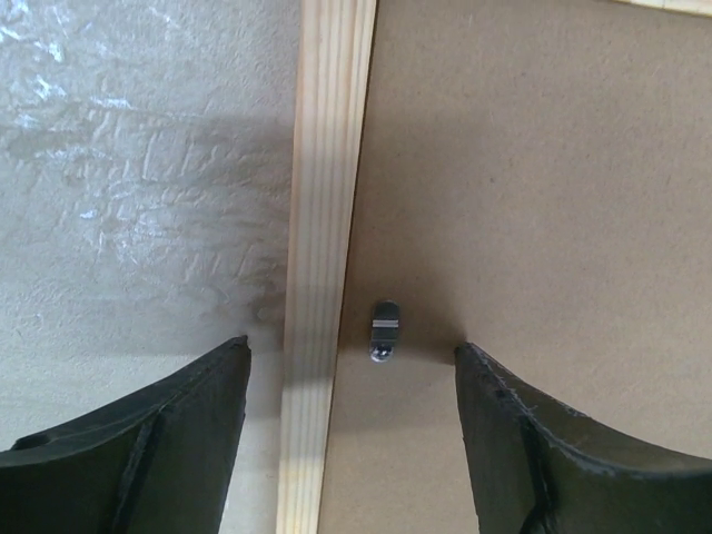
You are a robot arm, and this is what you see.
Which is more close to camera, the surface at (645, 266) or the surface at (97, 216)?
Answer:
The surface at (97, 216).
Camera distance of the surface at (152, 298), in cm?
Answer:
Approx. 14.0 centimetres.
Report the point-to-point distance between the surface at (152, 298) and the surface at (196, 98). (Unit: cm)
Answer:
Approx. 5.9 centimetres.
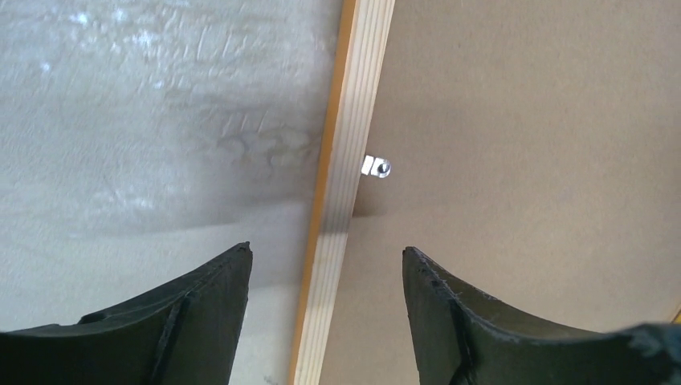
Which is more close to camera, the surface at (224, 224) or the surface at (467, 327)?
Answer:
The surface at (467, 327).
Camera distance of the surface at (630, 224), in cm?
Answer:
Approx. 22.6 centimetres.
Report the point-to-point distance between the surface at (617, 26) and the surface at (224, 224). (Unit: cm)
Answer:
Approx. 20.9 centimetres.
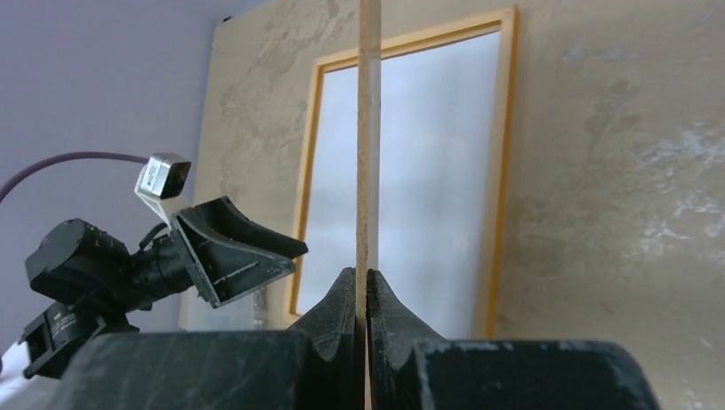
Which is more close to camera, the surface at (335, 196) or the surface at (553, 108)?
Answer:
The surface at (553, 108).
Camera distance of the surface at (566, 255), in cm?
Answer:
Approx. 39.0 centimetres.
Report the point-to-point distance between the surface at (356, 292) and the surface at (3, 361). (Unit: cm)
Answer:
Approx. 47.4 centimetres.
